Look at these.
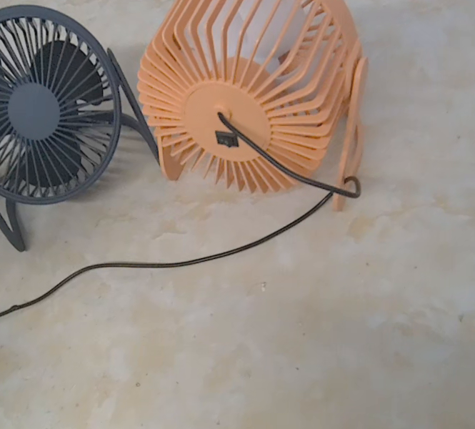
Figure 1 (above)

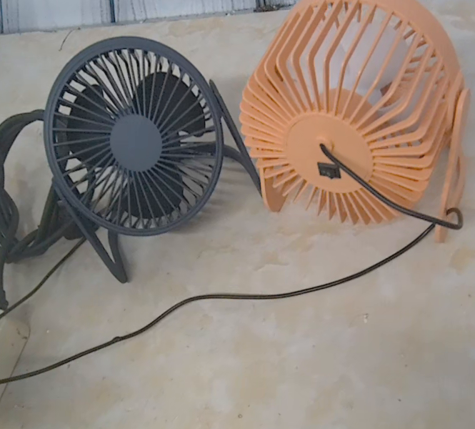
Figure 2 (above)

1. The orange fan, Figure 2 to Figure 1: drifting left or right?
left
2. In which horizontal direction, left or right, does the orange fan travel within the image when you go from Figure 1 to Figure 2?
right
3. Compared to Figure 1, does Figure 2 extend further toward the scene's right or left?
left
